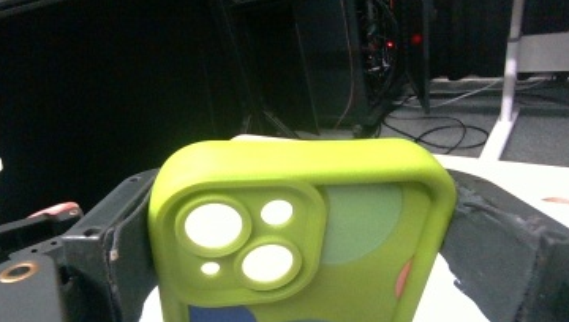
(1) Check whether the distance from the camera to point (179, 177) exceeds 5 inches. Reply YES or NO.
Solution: NO
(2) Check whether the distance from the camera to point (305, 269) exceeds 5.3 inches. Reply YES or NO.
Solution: NO
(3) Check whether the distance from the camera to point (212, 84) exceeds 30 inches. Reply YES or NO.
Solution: YES
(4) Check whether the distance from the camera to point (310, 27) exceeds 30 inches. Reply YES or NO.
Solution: YES
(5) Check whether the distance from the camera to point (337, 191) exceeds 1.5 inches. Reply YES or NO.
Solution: YES
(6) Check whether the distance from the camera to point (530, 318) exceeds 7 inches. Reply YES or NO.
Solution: NO
